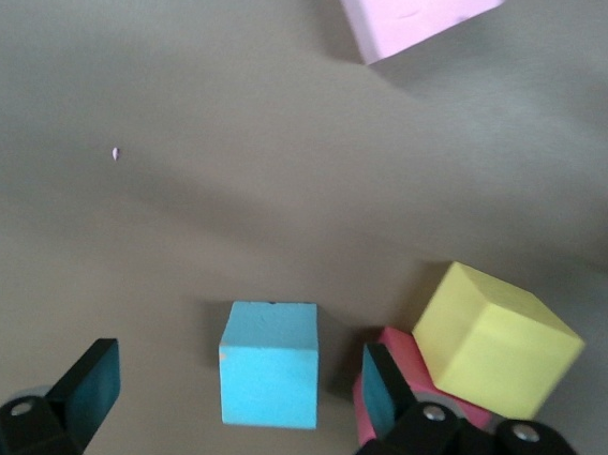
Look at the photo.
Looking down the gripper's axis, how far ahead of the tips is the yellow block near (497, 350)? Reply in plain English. 6.9cm ahead.
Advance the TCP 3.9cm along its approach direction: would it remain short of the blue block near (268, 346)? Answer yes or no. yes
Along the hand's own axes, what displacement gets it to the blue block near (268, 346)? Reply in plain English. Shift 1.0cm to the right, 3.1cm down and 8.6cm forward.
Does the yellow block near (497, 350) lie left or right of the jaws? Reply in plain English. That's right.
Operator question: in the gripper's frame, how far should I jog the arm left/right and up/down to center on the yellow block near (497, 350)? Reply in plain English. You'd move 14.1cm to the right and 2.7cm down.
